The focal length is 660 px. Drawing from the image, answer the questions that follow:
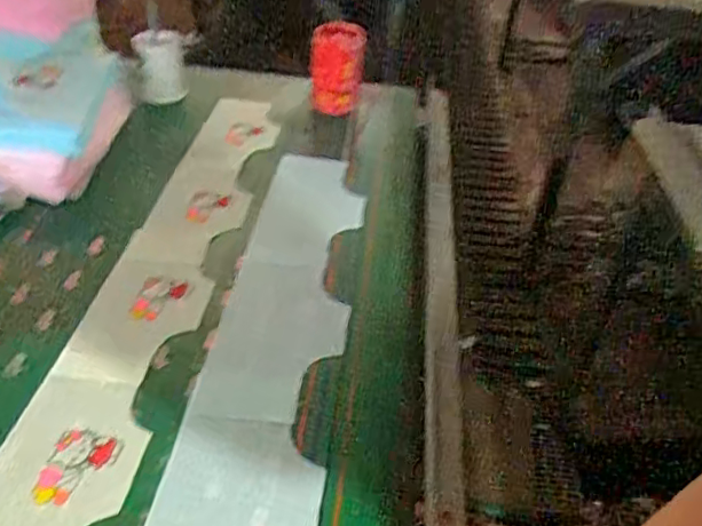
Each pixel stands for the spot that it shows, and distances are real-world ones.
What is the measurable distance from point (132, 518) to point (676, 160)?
1.008 metres

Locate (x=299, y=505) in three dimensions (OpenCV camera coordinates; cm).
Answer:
(-4.8, 22.7, 60.1)

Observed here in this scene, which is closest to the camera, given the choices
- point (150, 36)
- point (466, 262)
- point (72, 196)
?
point (72, 196)

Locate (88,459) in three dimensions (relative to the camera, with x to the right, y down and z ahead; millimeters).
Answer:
(-257, 192, 628)

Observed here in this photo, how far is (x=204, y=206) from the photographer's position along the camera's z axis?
1.003m

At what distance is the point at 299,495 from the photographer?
2.000ft

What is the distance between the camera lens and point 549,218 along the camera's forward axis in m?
1.106

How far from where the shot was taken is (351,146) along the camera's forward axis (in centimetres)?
141.0

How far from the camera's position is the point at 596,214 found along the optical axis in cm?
114.0

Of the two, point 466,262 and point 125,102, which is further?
point 125,102

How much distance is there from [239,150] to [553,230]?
0.579 meters

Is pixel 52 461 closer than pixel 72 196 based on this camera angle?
Yes

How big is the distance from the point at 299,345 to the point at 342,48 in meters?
0.680

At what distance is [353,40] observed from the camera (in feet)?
4.120

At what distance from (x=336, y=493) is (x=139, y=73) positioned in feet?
3.196

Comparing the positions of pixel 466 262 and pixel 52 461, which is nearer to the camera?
pixel 52 461

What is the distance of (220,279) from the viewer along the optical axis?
2.845 ft

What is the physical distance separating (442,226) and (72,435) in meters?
0.692

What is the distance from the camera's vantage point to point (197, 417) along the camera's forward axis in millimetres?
676

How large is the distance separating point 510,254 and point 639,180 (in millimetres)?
244

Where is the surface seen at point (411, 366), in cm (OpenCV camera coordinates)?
(7.6, 13.0, 81.9)

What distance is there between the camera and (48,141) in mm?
984

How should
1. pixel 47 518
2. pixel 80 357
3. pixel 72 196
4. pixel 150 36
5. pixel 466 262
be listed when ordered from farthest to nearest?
pixel 150 36
pixel 466 262
pixel 72 196
pixel 80 357
pixel 47 518
